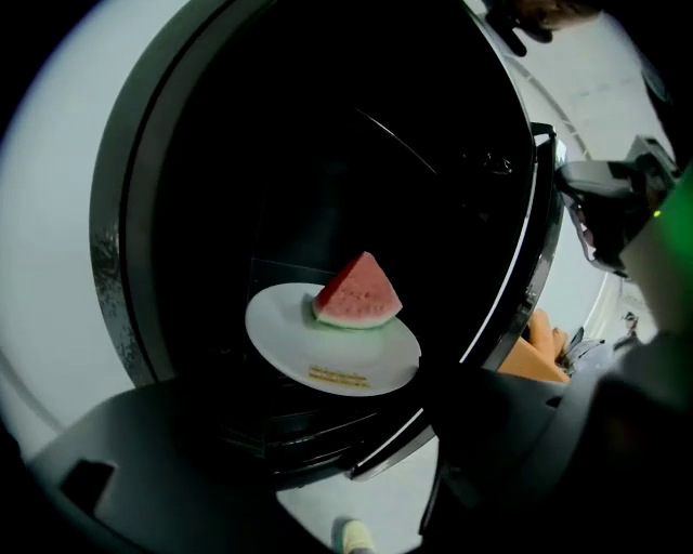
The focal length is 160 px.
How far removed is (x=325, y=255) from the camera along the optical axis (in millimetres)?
313

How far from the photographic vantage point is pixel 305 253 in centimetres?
29.6

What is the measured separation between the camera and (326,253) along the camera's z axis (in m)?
0.313

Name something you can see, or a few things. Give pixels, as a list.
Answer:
- dark fridge (324, 150)
- white plate (291, 339)
- red watermelon wedge (357, 295)

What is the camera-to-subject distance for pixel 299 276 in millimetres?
303
